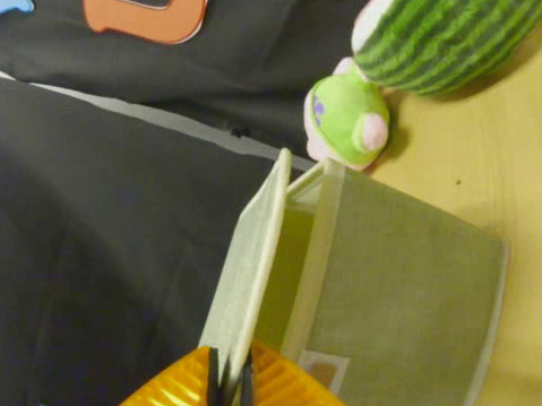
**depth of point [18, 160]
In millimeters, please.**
Approx. 896 millimeters

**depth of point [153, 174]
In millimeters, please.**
Approx. 992 millimeters

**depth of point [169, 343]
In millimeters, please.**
Approx. 978 millimeters

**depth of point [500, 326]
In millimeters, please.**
Approx. 206 millimeters

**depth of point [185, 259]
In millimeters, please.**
Approx. 1000 millimeters

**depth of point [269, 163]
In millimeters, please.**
Approx. 1032 millimeters

